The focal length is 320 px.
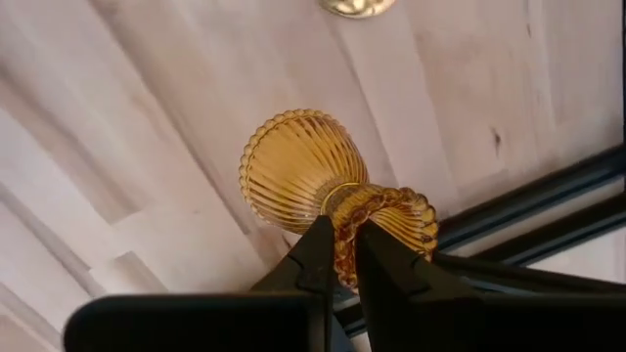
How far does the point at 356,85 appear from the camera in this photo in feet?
0.774

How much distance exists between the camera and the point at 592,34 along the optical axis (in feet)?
0.784

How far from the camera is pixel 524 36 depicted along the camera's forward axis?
0.769 feet

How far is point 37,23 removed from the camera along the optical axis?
19.9cm

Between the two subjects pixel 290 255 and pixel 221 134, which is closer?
pixel 290 255

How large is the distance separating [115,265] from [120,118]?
0.134 metres

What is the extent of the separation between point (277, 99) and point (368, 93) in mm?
69

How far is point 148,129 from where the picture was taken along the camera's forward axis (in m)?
0.233

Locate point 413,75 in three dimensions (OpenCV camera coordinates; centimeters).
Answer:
(7.3, -7.8, 23.7)

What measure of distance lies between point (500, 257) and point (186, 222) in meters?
0.287

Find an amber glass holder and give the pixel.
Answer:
(328,191)

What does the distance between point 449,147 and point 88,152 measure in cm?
28.3

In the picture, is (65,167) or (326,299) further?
(65,167)

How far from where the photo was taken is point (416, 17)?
22.1 centimetres

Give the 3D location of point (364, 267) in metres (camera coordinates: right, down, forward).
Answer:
(0.013, 0.024, 0.085)

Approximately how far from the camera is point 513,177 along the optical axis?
0.928ft

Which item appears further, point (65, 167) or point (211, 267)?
point (211, 267)

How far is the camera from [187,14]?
206 mm
